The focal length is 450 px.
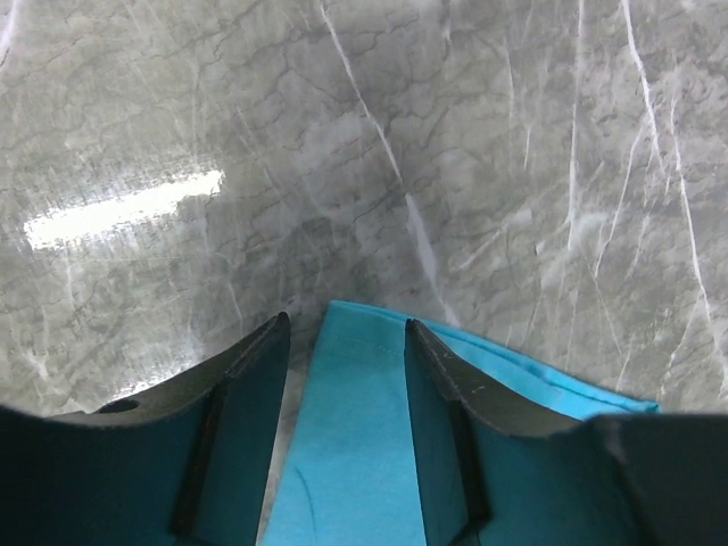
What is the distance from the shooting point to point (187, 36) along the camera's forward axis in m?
0.13

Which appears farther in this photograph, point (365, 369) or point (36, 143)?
point (365, 369)

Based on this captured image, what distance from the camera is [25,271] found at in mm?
132

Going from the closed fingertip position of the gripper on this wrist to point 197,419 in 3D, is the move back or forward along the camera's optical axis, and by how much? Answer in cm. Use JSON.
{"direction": "back", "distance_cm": 7.8}

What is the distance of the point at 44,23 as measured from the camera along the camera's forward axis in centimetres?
11.8

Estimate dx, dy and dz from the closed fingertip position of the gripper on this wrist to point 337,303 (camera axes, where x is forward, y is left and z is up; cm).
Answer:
(0.6, 0.3, 0.8)

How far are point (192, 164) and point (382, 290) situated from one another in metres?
0.07

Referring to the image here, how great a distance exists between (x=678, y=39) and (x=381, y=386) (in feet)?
0.54

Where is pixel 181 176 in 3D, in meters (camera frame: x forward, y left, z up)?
(0.135, 0.055, 0.030)

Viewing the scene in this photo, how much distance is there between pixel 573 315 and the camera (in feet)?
0.59

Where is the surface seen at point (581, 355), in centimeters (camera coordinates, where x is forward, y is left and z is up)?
(18.4, -9.1, -3.3)

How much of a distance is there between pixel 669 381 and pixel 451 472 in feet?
0.59

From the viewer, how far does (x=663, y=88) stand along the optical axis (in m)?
0.16

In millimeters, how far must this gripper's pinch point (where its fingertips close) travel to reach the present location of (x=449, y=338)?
42

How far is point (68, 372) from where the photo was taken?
14.2 cm

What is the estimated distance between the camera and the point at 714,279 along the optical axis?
19.0 cm

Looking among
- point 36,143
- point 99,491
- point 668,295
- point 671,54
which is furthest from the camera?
point 668,295

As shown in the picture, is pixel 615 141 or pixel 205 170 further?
pixel 615 141

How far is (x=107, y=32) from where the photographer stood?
122mm

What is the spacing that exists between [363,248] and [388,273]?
0.51 inches

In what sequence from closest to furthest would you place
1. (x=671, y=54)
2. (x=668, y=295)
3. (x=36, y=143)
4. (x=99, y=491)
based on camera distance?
(x=99, y=491) → (x=36, y=143) → (x=671, y=54) → (x=668, y=295)

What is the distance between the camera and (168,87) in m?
0.13

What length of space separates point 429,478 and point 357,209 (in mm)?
87

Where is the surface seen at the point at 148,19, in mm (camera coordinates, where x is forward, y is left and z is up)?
(123, 60, 71)

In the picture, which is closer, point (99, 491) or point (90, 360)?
point (99, 491)

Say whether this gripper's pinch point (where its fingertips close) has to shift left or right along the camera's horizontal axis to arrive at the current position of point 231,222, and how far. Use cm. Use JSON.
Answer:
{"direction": "left", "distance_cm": 3.6}

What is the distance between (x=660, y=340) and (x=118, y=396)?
0.22 meters
